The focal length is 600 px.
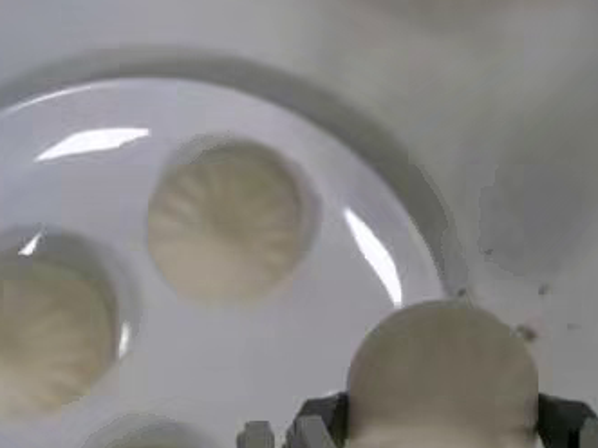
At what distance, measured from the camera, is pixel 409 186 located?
35.9 cm

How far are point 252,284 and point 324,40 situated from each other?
14.8 cm

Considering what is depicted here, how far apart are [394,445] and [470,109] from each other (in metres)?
0.228

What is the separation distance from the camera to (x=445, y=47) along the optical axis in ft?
1.182

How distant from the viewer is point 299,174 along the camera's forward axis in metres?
0.340

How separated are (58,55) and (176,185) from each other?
0.344 ft

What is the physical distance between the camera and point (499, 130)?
36.0 cm

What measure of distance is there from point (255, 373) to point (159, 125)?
0.145 meters

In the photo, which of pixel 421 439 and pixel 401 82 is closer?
pixel 421 439

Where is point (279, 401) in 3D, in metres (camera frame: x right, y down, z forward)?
(-0.011, 0.104, 0.351)

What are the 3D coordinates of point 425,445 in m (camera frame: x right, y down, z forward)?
(0.043, 0.077, 0.199)

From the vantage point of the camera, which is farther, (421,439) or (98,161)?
(98,161)

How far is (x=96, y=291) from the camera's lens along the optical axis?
0.346m

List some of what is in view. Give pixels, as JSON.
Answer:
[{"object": "bun", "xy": [441, 385]}]

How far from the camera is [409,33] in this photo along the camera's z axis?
14.19 inches

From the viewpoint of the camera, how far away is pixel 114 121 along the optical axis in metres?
0.337

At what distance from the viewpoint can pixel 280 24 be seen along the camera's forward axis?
360 millimetres
